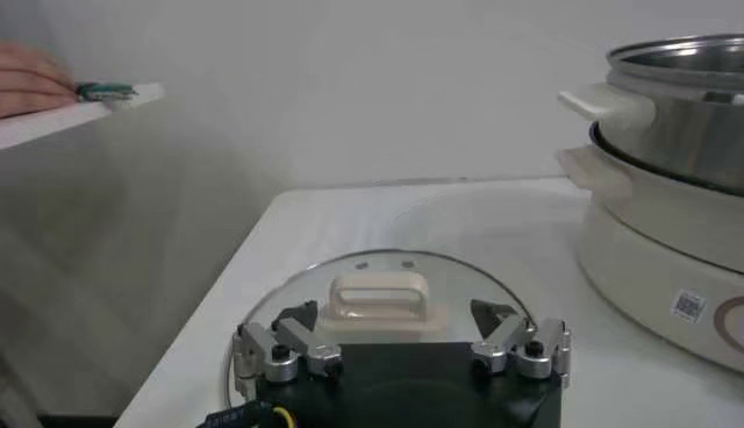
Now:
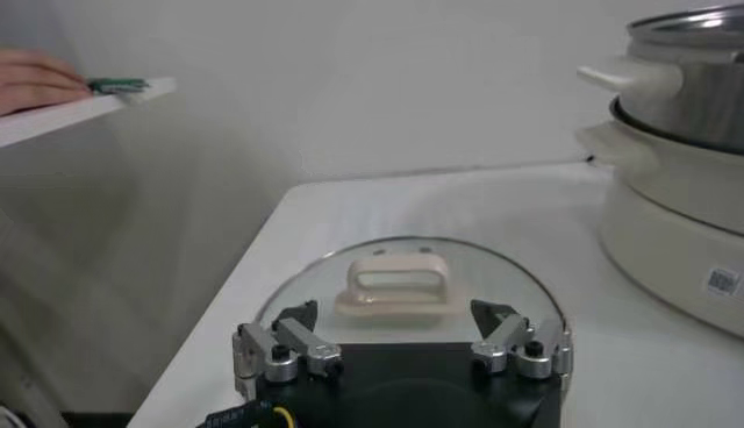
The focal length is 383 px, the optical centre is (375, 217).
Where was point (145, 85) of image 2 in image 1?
[132, 92]
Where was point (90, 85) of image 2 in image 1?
[77, 91]
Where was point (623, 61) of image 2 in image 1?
[602, 89]
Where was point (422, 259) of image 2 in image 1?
[403, 277]
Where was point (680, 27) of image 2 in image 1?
[658, 55]
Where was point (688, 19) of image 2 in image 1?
[666, 47]
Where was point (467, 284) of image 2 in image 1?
[446, 302]
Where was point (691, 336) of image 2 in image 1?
[660, 357]
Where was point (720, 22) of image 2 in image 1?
[695, 51]
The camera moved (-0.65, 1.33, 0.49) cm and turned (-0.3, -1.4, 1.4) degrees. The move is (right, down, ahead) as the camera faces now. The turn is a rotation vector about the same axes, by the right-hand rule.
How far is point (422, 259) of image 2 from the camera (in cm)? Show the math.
In image 1: (403, 277)
Lens distortion: small
With the camera's turn undone = (403, 277) rotated by (0.3, 1.4, -1.4) degrees = (414, 274)
Parallax in y = 274 - 259 = 15 px
Pixels from centre = 274 - 217 = 57 px
Depth = (focal length * move down - pixels from centre * move ahead) / parallax = (383 * 1.33 - 57 * 0.49) / 15 = (509.39 - 27.93) / 15 = 481.46 / 15 = 32.1 cm
